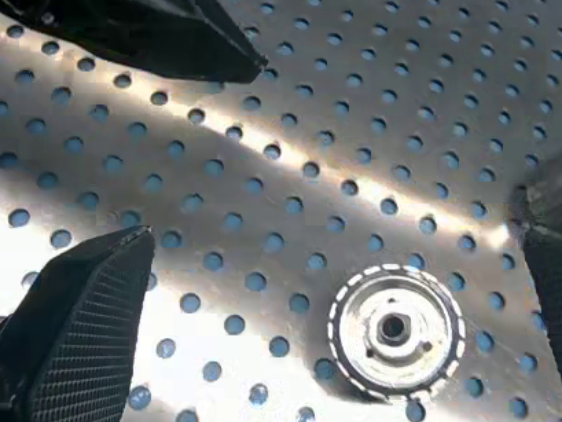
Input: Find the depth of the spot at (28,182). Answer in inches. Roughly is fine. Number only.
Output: 8
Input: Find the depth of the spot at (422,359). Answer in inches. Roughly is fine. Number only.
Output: 8
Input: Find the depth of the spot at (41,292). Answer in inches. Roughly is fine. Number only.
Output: 3
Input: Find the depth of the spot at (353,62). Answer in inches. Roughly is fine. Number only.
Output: 10
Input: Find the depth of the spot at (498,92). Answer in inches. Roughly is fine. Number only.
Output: 11
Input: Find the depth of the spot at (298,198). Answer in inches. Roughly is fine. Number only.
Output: 9
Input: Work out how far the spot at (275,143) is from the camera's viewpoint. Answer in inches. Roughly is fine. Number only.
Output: 9
